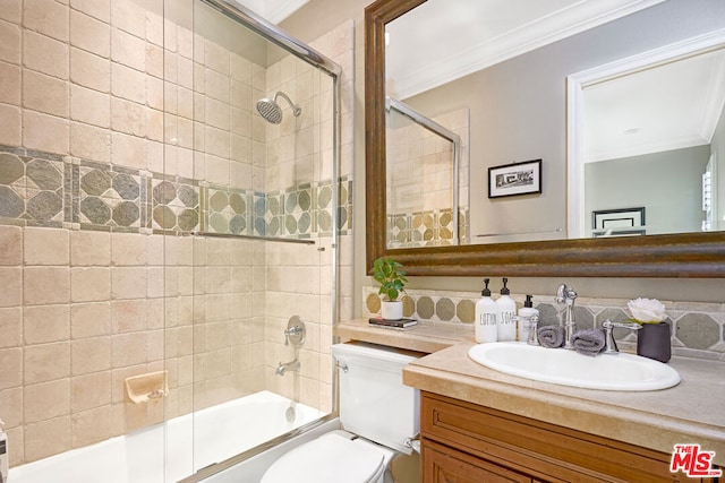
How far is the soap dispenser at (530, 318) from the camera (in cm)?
125.6
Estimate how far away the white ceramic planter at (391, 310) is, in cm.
158.5
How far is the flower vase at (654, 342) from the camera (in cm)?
102.0
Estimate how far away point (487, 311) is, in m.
1.254
